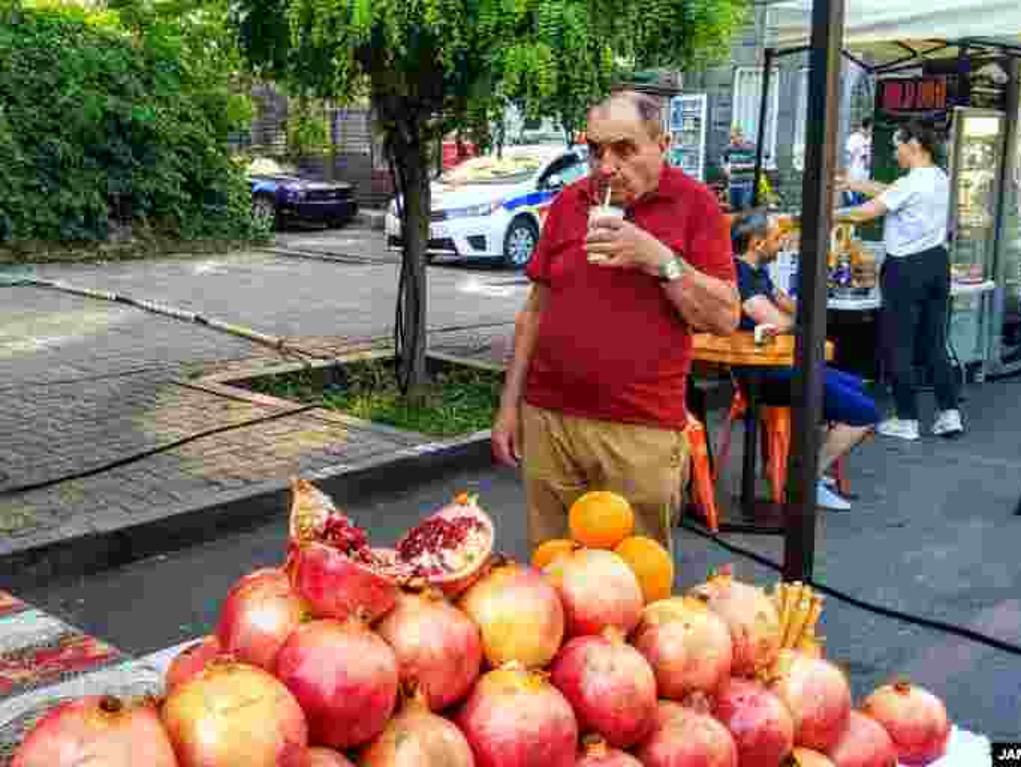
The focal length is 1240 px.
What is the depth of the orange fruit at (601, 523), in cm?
281.1
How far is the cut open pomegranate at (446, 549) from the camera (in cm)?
225.8
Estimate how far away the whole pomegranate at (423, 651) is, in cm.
202.0
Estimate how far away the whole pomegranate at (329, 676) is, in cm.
185.6
